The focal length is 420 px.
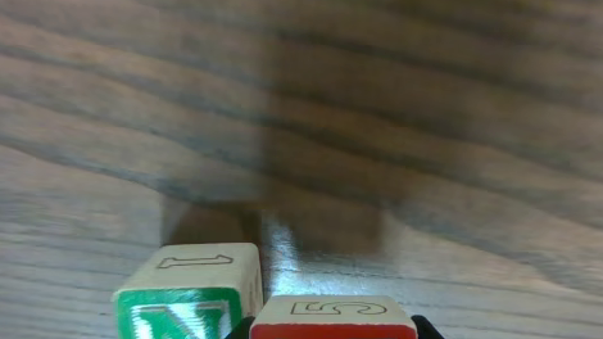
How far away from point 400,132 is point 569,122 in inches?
1.94

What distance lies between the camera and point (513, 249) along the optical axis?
123mm

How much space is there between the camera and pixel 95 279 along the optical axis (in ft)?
0.42

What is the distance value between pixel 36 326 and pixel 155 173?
63 millimetres

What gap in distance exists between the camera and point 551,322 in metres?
0.13

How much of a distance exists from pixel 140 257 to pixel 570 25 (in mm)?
140

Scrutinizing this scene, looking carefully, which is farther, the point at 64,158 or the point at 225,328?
the point at 64,158

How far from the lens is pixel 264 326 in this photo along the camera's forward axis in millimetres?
72

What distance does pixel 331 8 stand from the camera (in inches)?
4.49

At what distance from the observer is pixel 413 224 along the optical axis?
0.12 meters

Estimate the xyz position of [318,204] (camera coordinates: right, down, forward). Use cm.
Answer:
(0.5, 1.0, 12.2)

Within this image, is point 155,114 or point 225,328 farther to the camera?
point 155,114

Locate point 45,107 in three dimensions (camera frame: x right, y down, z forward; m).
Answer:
(-0.071, -0.017, 0.120)

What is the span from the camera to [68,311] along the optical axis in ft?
0.43

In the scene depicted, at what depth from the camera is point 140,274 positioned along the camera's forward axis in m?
0.10

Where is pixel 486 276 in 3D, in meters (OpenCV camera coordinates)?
(0.058, 0.033, 0.124)

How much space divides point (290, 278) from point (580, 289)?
9.2cm

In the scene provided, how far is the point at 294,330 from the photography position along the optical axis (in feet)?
0.23

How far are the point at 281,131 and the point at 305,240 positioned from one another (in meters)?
0.03

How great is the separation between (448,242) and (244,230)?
61 millimetres
